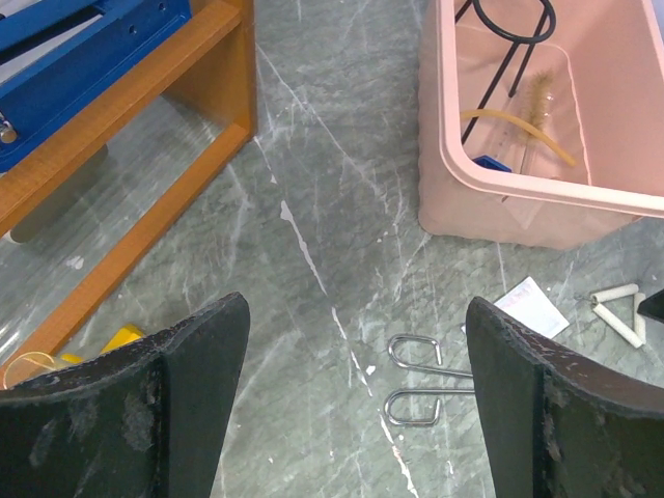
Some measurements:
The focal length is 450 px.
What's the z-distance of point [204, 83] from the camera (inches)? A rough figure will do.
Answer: 16 in
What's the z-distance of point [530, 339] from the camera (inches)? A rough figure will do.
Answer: 4 in
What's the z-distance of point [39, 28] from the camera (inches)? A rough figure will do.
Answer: 10 in
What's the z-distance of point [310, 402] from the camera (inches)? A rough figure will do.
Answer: 15 in
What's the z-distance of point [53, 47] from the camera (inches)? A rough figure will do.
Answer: 10 in
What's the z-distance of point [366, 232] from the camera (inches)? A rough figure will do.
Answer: 17 in
